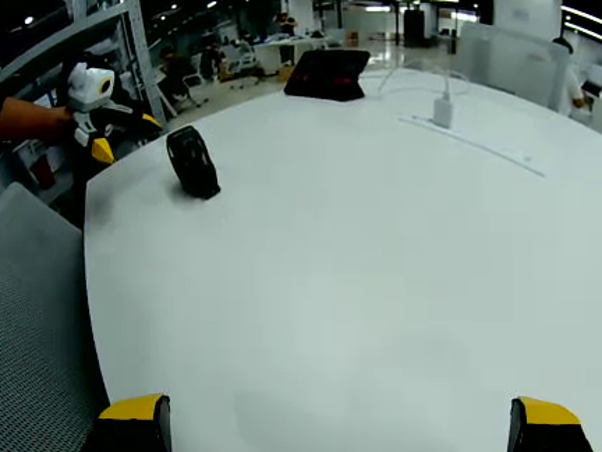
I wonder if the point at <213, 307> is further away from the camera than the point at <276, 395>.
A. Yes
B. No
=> A. Yes
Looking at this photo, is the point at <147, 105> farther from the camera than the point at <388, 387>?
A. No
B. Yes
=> B. Yes
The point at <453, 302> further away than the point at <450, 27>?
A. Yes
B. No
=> B. No
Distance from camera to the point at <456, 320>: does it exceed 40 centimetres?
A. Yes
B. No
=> B. No
